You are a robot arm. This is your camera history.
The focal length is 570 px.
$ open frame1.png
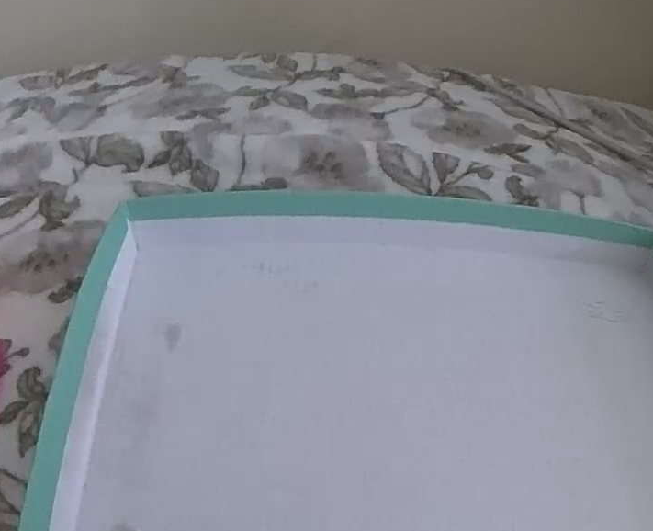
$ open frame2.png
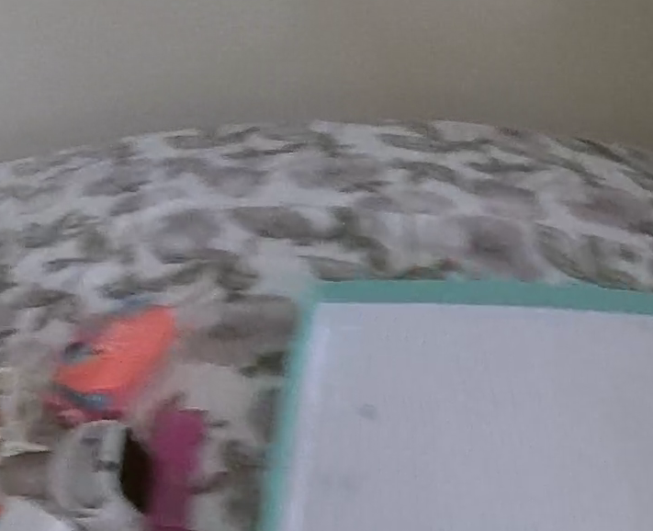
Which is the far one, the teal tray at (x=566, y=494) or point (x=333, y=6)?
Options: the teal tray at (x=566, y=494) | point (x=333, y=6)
point (x=333, y=6)
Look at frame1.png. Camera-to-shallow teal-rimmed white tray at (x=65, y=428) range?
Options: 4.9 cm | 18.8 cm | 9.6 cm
18.8 cm
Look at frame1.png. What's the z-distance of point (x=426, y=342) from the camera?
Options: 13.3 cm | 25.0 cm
25.0 cm
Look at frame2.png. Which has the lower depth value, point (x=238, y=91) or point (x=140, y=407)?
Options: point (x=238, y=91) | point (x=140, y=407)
point (x=140, y=407)
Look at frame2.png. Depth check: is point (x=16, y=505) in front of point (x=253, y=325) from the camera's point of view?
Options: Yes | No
Yes
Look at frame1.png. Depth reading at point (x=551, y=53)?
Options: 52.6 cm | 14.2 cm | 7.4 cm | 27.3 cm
52.6 cm
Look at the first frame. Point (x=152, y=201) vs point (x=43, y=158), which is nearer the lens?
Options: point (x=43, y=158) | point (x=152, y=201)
point (x=152, y=201)
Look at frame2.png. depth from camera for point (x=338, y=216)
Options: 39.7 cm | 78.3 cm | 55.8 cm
39.7 cm
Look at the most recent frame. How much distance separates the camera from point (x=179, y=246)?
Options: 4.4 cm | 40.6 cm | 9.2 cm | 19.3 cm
40.6 cm
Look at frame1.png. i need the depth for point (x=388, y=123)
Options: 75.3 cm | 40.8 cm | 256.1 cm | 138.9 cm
40.8 cm
